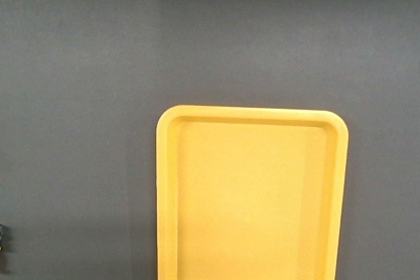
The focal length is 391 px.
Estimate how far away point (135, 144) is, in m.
0.571
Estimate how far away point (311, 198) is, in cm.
57.9
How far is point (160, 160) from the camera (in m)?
0.550
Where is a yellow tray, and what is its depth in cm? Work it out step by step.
Pixel: (252, 217)
Edge pixels: (157, 214), (340, 221)
Size in the image = sqrt((340 - 157)**2 + (221 - 214)**2) = 183 px
Actual size ~ 26.5 cm
Distance = focal length * actual size / size in the image = 391 * 26.5 / 183 = 56.6 cm
